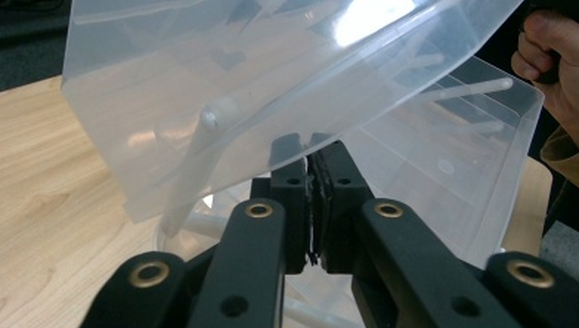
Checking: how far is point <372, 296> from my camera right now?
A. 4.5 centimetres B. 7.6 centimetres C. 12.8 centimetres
B
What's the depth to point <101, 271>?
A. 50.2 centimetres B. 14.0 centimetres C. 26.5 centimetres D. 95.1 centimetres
C
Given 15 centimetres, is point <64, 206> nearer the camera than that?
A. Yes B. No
B
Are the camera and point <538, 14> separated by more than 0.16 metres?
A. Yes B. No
A
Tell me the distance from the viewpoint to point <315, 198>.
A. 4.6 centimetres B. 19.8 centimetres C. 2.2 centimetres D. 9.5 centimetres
D
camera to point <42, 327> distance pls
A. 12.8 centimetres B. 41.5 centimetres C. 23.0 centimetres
C
